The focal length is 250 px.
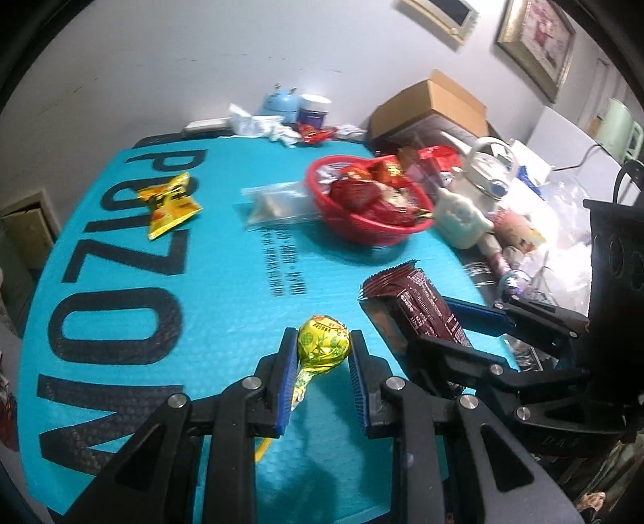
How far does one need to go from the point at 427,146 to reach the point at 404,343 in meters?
0.560

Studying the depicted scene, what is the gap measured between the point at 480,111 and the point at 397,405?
0.715m

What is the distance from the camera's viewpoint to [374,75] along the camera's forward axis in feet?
1.582

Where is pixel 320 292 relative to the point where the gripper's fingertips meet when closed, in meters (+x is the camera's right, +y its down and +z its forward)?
(0.000, -0.014, 0.123)

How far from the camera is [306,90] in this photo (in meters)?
0.489

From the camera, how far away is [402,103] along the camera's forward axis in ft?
1.479

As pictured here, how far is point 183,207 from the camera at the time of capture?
26.2 centimetres

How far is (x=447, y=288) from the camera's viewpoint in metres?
0.297

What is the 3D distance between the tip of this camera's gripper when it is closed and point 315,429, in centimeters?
9.5

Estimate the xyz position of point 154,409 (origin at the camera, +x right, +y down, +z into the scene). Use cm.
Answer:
(-13.1, 10.8, 14.0)

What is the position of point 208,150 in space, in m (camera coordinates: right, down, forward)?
(-0.217, -0.237, 0.400)

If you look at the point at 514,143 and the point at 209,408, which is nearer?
the point at 209,408

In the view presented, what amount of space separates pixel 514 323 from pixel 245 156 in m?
0.458

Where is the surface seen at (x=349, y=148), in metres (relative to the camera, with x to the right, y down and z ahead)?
(0.068, -0.289, 0.521)

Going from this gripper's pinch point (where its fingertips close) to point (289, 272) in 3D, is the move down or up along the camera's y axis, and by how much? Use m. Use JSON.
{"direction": "up", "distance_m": 0.035}

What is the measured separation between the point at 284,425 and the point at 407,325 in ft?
0.266

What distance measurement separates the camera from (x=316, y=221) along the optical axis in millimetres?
325

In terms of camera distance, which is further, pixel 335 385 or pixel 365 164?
pixel 365 164

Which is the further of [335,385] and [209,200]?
[209,200]

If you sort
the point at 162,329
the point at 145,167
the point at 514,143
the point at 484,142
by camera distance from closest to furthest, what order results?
the point at 162,329
the point at 484,142
the point at 145,167
the point at 514,143

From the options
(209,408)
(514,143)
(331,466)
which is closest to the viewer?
(209,408)

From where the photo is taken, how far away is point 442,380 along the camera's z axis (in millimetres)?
111

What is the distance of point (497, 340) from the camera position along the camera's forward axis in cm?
25.7

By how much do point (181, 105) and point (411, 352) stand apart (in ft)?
2.151

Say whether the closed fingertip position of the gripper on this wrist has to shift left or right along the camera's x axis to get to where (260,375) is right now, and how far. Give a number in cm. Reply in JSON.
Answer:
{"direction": "left", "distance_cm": 2.2}

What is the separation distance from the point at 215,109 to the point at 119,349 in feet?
1.828

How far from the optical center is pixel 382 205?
0.259 m
